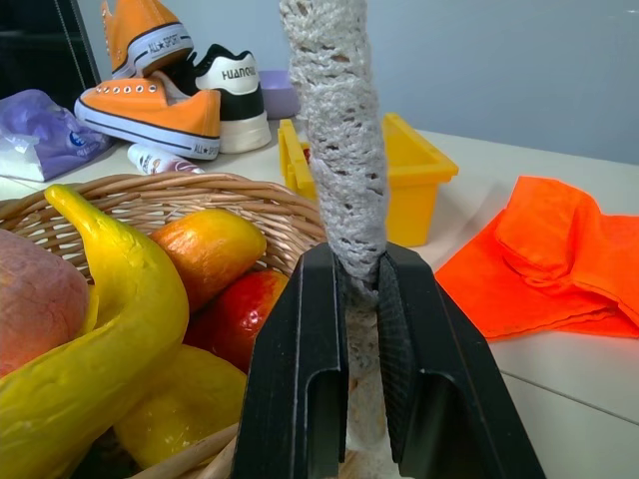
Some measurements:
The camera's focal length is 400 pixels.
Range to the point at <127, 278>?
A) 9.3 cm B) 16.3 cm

B

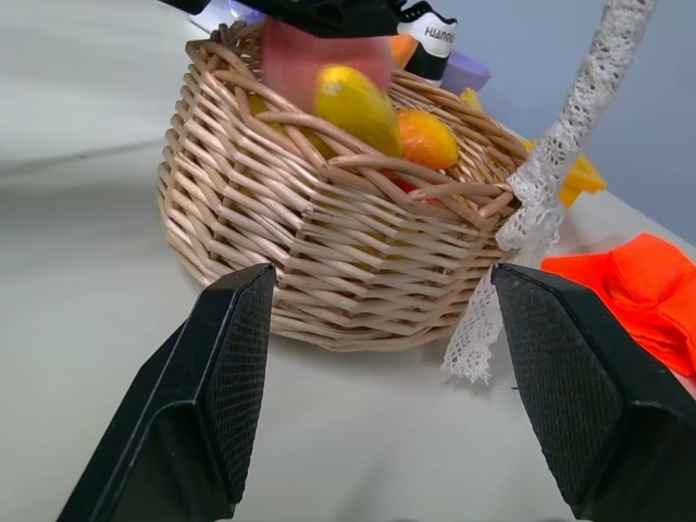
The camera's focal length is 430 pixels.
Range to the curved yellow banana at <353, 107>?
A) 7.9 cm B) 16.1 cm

B

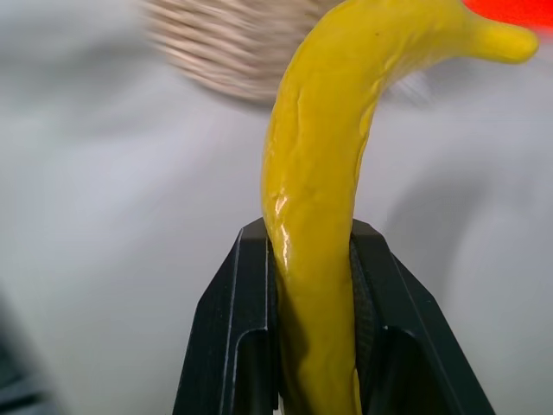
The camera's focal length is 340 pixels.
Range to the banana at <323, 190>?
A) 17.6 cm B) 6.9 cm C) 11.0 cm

B

